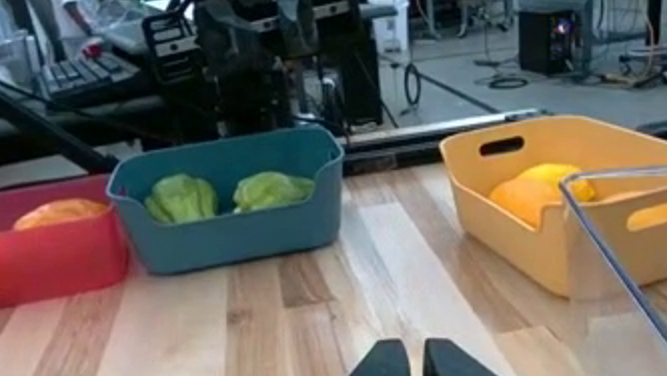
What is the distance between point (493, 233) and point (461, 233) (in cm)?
7.0

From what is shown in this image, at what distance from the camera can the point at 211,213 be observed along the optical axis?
0.603 meters

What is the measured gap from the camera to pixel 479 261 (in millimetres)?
523

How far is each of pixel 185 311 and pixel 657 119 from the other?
12.569 feet

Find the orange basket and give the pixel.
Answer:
[607, 225]

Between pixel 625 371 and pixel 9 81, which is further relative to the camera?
pixel 9 81

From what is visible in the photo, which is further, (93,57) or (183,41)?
(93,57)

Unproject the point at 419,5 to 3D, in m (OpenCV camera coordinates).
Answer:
(0.765, -1.595, 5.957)

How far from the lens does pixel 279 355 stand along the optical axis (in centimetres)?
42.7

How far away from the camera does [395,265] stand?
0.535 m

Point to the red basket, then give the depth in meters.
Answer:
(5, 273), 0.535 meters

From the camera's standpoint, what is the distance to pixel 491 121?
859mm

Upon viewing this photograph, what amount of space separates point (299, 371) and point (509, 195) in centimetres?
22.2

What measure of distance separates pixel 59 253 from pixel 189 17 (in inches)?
8.85

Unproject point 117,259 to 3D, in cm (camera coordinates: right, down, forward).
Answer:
(-18.4, 6.2, 56.0)

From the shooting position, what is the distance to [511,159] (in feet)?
1.963

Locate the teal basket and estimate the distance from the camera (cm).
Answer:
[229,231], 55.3 cm

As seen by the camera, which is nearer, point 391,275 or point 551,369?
point 551,369

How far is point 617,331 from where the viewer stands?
404 millimetres

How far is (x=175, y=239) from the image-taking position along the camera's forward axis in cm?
54.9
